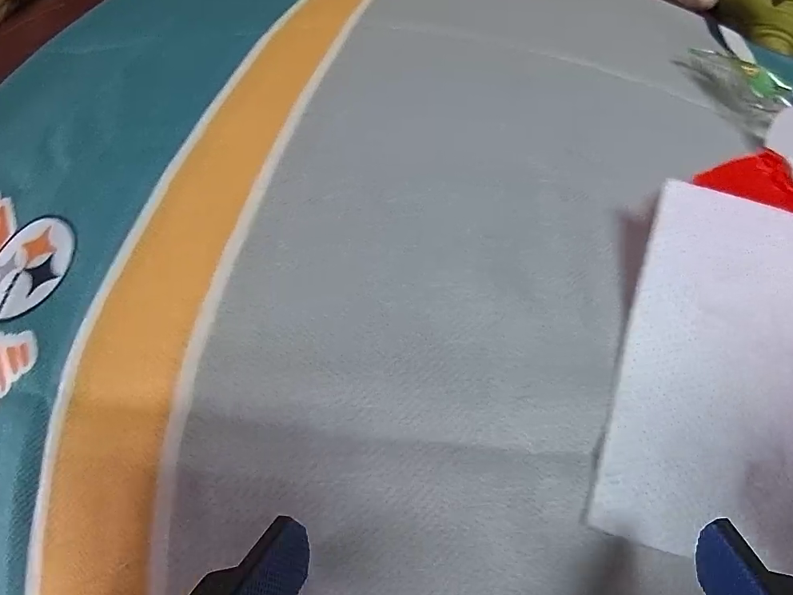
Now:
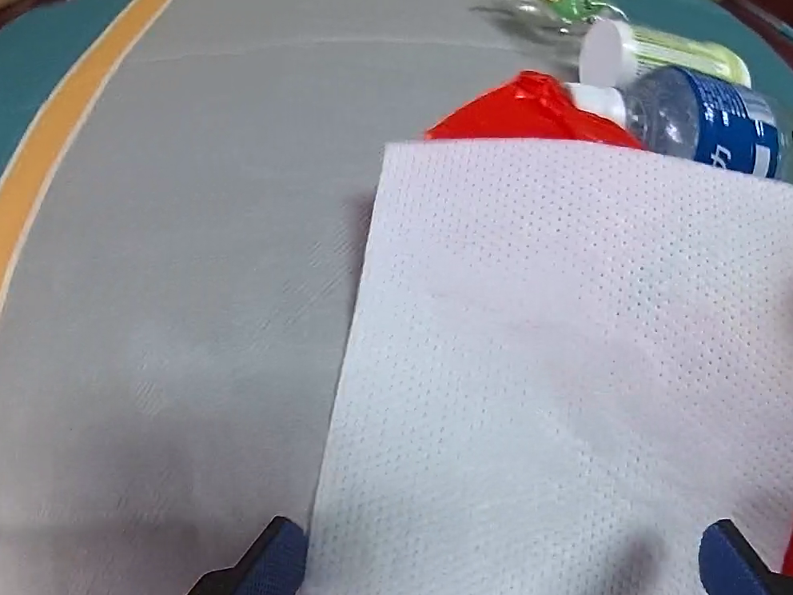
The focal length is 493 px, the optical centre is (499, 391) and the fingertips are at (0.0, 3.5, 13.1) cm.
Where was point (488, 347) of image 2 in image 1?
[740, 357]
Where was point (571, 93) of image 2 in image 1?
[792, 172]
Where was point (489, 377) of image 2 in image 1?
[734, 376]
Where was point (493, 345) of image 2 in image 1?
[745, 356]
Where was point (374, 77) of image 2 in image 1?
[611, 107]
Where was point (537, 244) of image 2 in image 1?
[781, 288]
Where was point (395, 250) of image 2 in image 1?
[672, 266]
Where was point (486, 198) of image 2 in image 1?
[745, 244]
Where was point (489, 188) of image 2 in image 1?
[748, 236]
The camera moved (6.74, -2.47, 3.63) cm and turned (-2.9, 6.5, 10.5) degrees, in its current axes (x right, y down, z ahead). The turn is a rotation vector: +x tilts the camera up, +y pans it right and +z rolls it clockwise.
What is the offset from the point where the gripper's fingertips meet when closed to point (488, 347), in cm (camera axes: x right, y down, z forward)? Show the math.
Same point in image 1: (740, 357)
Lens distortion: too large to triangulate
Depth ≈ 13.9 cm
Right of the camera = (x - centre x) × depth / focal length = (488 - 499) × 13.9 / 493 = -0.3 cm
Down from the camera = (y - centre y) × depth / focal length = (347 - 391) × 13.9 / 493 = -1.2 cm
From the fingertips = (right, down, depth) - fingertips = (-0.3, -1.2, 13.9) - (0.0, 3.5, 13.1) = (-0.3, -4.7, 0.8) cm
Would the fingertips close on that exact spot? no
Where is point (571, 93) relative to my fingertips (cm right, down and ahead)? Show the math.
Same point in image 1: (792, 172)
Lens distortion: too large to triangulate
Depth ≈ 15.8 cm
Right of the camera ≈ 2.7 cm
Down from the camera ≈ -11.1 cm
From the fingertips = (right, down, depth) - fingertips = (2.7, -11.1, 15.8) - (0.0, 3.5, 13.1) = (2.7, -14.6, 2.7) cm
Would the fingertips close on that exact spot? no
